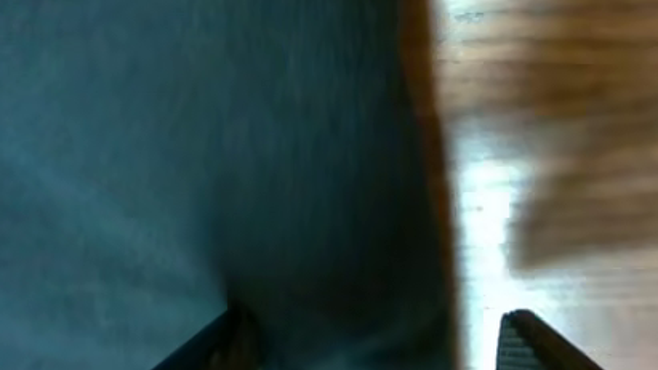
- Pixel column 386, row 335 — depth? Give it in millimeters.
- 112 mm
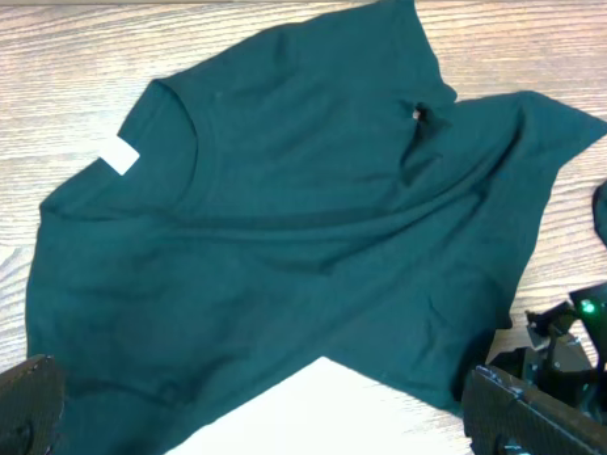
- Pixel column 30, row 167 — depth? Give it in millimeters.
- 403 mm
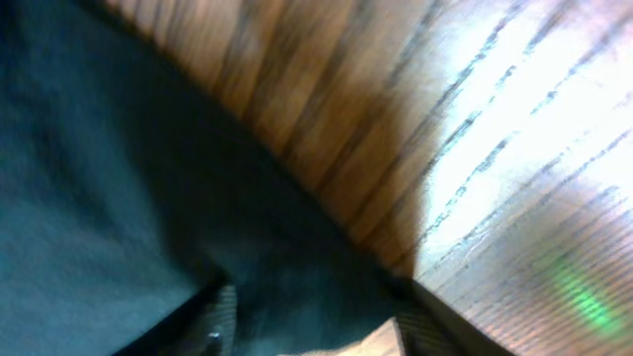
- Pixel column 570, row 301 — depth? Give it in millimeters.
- 98 mm
